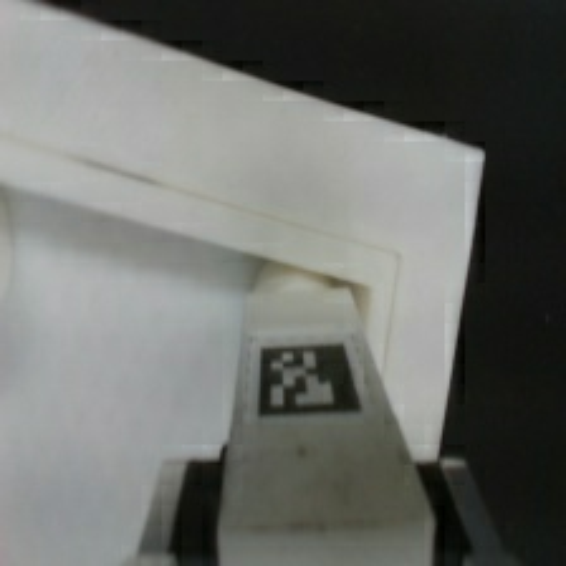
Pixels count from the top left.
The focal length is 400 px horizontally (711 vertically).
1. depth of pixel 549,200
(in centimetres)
About 14.4cm.
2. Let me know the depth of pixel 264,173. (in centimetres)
Looks like 11.1cm.
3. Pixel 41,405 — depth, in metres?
Its depth is about 0.147m.
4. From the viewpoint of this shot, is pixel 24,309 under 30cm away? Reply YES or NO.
YES
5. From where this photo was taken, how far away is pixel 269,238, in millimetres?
114mm or so.
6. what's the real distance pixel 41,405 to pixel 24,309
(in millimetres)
Looks like 21mm.
